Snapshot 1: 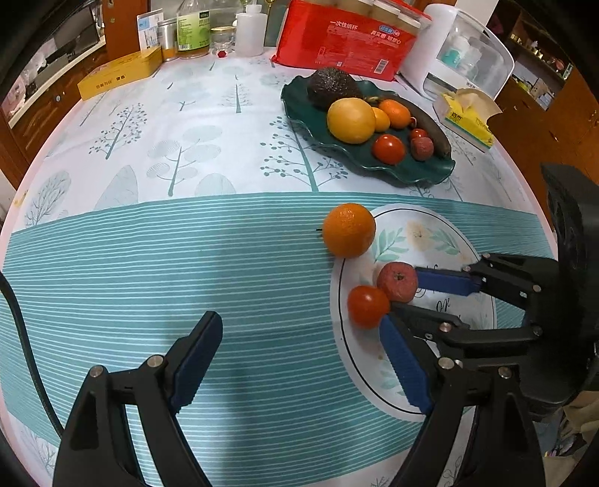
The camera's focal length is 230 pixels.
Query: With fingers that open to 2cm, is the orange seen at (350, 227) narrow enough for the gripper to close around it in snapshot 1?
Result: No
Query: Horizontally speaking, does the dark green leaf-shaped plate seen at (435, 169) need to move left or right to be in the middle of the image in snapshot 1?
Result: Left
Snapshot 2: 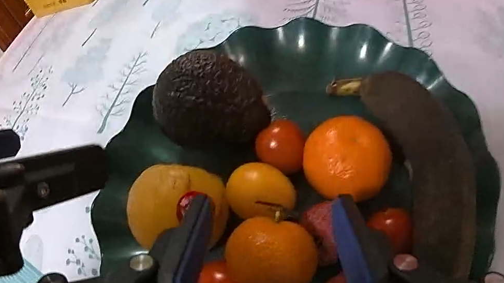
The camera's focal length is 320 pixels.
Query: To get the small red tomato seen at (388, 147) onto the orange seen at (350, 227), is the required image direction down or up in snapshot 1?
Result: Down
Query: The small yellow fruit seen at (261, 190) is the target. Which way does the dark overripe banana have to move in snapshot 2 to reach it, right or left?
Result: Left
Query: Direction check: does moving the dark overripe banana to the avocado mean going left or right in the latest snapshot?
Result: Left
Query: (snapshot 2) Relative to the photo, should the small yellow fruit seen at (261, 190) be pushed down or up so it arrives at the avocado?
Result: Up
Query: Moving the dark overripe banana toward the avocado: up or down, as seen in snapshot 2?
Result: Up
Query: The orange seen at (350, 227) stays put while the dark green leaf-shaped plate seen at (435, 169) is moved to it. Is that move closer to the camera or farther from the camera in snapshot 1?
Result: Closer
